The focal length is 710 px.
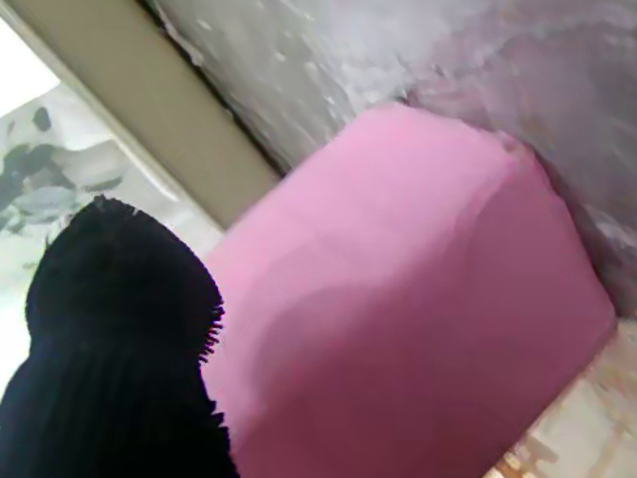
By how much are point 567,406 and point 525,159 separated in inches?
6.55

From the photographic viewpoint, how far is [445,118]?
148mm

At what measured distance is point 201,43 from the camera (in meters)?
0.309

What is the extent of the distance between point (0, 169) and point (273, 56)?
1.072m

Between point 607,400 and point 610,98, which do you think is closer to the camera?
point 610,98

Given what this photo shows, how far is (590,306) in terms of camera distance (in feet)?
0.446

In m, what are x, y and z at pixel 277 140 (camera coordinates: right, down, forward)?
(-0.015, -0.041, 0.324)

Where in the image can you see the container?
(413,340)

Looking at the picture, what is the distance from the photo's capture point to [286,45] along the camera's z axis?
0.702ft

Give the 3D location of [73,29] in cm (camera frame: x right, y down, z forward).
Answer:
(-9.0, -7.9, 32.1)

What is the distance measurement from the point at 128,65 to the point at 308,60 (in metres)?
0.146

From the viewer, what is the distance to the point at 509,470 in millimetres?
515

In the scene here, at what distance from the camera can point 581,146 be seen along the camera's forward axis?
4.47 inches

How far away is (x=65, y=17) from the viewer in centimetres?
31.9

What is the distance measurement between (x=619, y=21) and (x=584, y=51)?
1.1cm

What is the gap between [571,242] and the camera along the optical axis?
132mm
